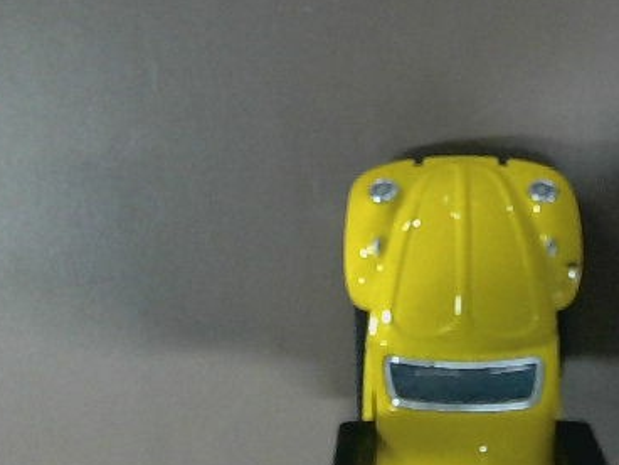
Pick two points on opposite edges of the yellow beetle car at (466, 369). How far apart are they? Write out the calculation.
Actual size: about 3.8 cm
Opposite edges: (364, 369), (557, 369)
Size in pixels = 557 - 364 = 193 px
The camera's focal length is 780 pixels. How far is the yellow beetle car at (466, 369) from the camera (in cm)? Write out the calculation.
Distance = focal length * actual size / size in pixels = 780 * 3.8 / 193 = 15.4 cm
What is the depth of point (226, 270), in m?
0.182
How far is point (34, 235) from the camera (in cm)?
18.2
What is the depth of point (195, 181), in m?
0.177
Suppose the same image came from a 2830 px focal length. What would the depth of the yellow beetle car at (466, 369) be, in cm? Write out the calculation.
Distance = focal length * actual size / size in pixels = 2830 * 3.8 / 193 = 55.7 cm
